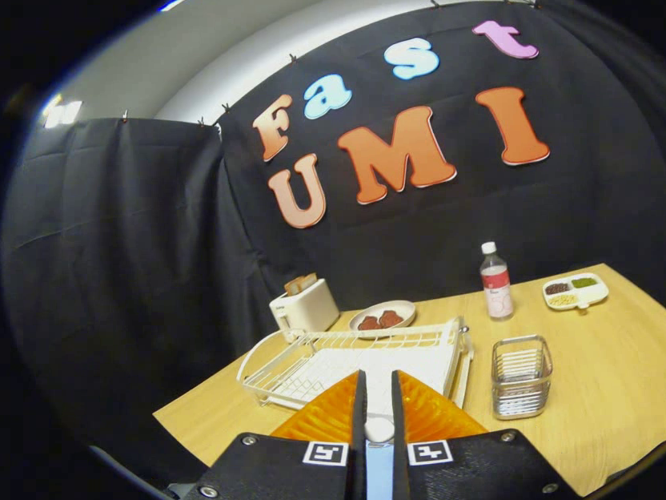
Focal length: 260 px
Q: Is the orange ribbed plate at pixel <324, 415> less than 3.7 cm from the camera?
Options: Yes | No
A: No
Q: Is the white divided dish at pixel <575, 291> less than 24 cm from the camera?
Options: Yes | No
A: No
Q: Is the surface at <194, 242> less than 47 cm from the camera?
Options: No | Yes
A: No
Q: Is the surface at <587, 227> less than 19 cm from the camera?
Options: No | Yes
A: No
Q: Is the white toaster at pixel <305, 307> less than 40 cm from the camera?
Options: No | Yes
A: No
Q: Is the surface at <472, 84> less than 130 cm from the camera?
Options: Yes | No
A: Yes
